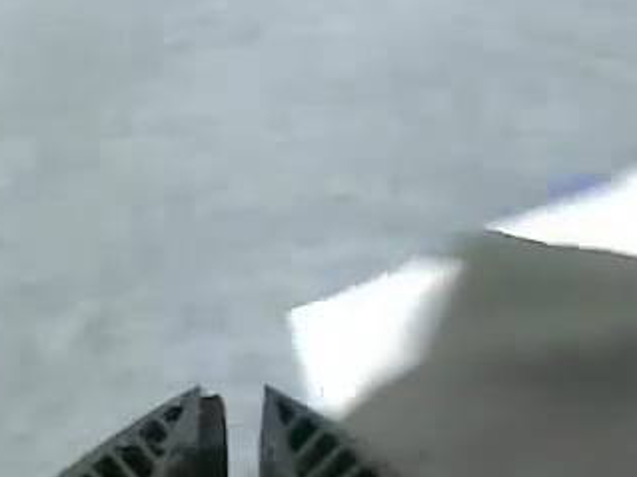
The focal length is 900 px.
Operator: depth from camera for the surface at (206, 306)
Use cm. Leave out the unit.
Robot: 30.3
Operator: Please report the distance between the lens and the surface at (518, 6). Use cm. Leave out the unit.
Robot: 35.1
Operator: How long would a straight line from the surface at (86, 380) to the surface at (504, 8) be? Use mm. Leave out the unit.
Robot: 204
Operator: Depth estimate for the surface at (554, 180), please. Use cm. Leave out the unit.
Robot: 32.0
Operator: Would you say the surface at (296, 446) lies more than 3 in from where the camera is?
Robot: yes
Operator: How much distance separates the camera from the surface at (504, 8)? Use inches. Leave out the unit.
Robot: 13.8
